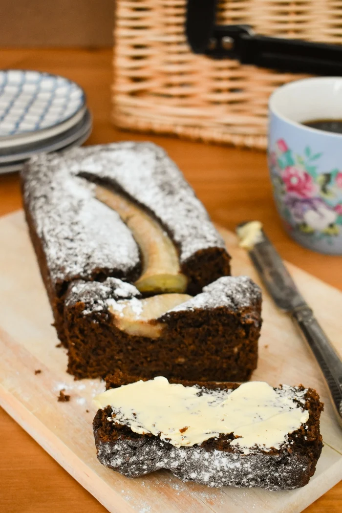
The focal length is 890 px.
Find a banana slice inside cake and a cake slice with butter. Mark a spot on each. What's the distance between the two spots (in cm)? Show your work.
Banana slice inside cake: pixel (144, 313), depth ≈ 42.6 cm
Cake slice with butter: pixel (210, 431), depth ≈ 37.8 cm
Offset across the image ≈ 5.6 cm
Depth offset = 42.6 - 37.8 = 4.8 cm
Distance = sqrt(offset across the image^2 + depth offset^2) = sqrt(5.6^2 + 4.8^2) = 7.4 cm
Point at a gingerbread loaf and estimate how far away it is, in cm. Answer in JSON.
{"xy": [136, 267], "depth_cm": 45.7}
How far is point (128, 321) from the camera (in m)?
0.425
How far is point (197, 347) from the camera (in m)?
0.436
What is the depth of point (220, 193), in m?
0.608
